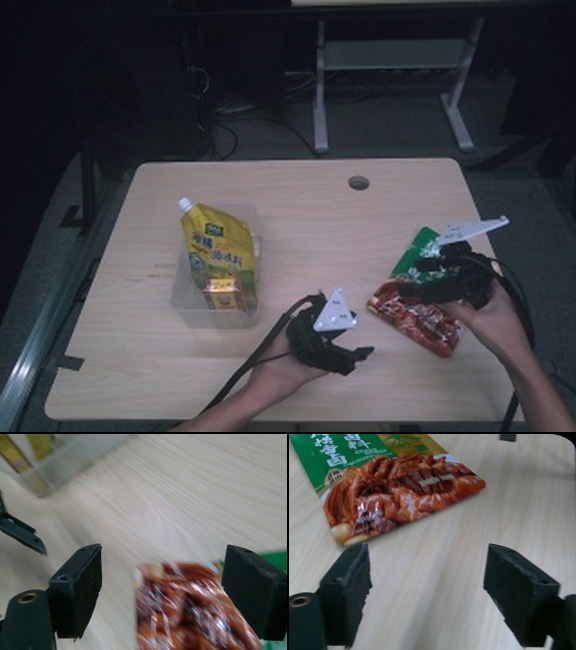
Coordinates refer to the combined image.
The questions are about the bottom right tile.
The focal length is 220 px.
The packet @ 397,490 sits 215 millimeters from the camera.
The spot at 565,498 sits 242 millimeters from the camera.
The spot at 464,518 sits 216 millimeters from the camera.
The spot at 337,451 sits 250 millimeters from the camera.
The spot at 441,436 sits 296 millimeters from the camera.
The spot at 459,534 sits 204 millimeters from the camera.
